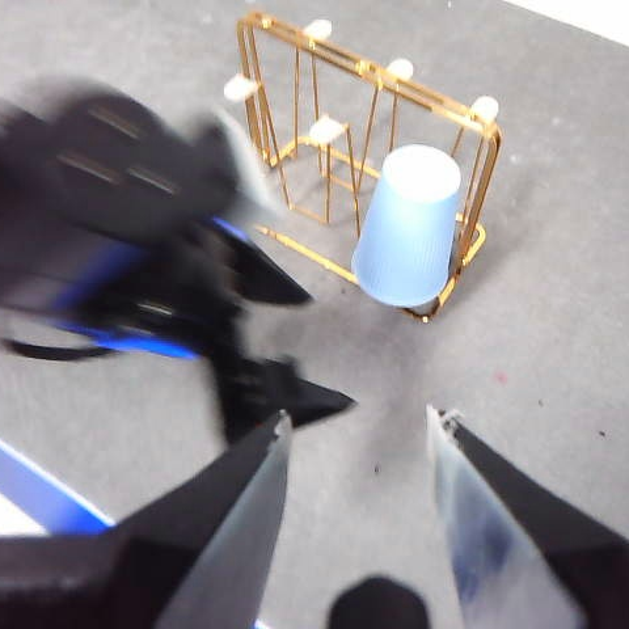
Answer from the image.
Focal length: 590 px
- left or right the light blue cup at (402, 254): Right
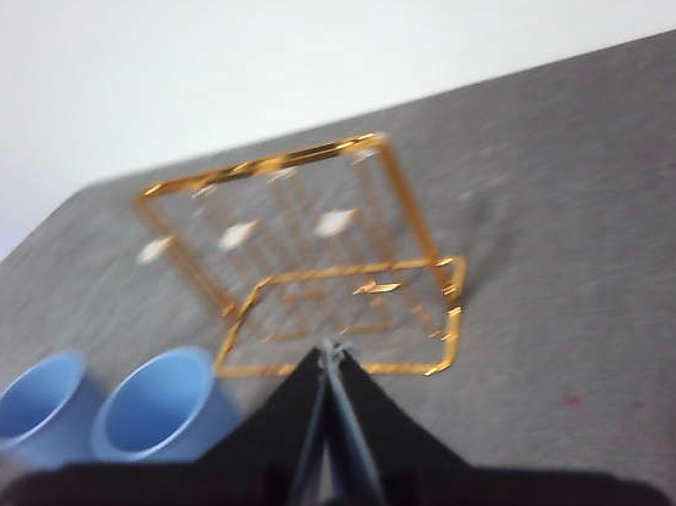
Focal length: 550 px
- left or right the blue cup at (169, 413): Left
